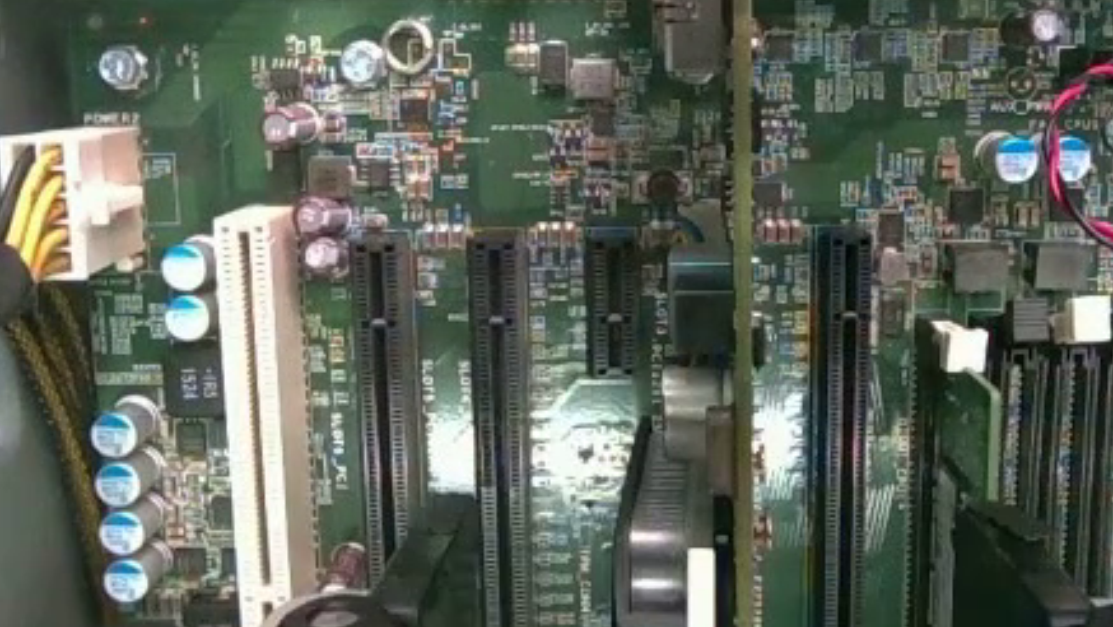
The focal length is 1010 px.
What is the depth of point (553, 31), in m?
0.177
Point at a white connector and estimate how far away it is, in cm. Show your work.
Position in the image: (98, 166)
Opposite edges: (67, 128), (77, 278)
Size in the image = sqrt((77 - 67)**2 + (278 - 128)**2) = 150 px
True size ~ 2.4 cm
Depth = focal length * true size / size in the image = 1010 * 2.4 / 150 = 16.2 cm
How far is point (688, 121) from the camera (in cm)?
18.0
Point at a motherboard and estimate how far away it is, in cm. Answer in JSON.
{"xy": [431, 207], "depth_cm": 18.0}
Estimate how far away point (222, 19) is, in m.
0.174
